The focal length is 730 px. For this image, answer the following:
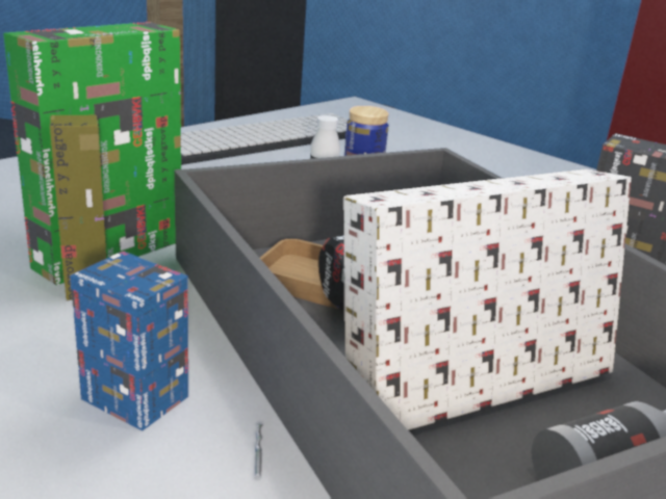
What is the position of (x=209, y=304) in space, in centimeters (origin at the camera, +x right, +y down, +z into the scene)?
(-13.9, 6.1, 81.8)

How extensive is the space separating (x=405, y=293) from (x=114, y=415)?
27.9 centimetres

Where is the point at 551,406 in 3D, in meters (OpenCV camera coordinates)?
(0.212, 0.153, 0.703)

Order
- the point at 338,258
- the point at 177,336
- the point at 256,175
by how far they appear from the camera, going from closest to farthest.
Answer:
the point at 177,336 → the point at 338,258 → the point at 256,175

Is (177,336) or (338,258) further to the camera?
(338,258)

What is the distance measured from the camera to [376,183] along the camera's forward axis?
3.318 feet

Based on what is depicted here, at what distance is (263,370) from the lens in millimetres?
682

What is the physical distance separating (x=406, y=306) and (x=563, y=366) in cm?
20.6

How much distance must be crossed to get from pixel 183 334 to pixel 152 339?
0.041 m

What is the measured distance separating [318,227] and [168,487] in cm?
49.0

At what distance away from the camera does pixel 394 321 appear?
0.605 meters

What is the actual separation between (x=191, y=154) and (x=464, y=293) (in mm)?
753

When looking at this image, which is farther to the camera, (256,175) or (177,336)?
(256,175)

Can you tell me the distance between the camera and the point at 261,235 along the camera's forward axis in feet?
3.159

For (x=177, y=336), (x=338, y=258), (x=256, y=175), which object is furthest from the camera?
(x=256, y=175)

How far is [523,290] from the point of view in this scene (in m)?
0.664

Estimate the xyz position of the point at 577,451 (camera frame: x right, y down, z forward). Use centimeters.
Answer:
(18.8, 15.6, 56.0)

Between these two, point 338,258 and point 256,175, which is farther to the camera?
point 256,175

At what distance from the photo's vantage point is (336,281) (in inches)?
30.74

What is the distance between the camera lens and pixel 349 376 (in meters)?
0.523

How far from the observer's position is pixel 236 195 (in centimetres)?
92.1

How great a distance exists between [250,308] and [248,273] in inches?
1.34

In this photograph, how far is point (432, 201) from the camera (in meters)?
0.597
